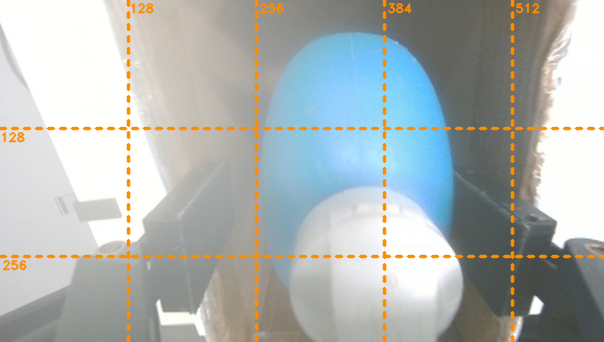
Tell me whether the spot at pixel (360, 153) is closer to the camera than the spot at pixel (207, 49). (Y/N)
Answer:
Y
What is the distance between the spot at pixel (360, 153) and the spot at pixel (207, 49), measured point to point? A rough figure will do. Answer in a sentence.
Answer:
The actual distance between the spot at pixel (360, 153) and the spot at pixel (207, 49) is close to 3in.
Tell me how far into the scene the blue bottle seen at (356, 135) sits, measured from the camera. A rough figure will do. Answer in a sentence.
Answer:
The blue bottle seen at (356, 135) is at a depth of 3in.
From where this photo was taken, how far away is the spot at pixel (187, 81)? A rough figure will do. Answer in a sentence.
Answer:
The range from the camera to the spot at pixel (187, 81) is 4in.
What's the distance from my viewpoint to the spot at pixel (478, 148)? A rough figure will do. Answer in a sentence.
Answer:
The z-distance from the camera to the spot at pixel (478, 148) is 3in.
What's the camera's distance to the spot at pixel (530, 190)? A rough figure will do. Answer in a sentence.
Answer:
Looking through the camera, the spot at pixel (530, 190) is about 3in away.
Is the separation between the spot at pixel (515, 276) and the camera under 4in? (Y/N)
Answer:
Y
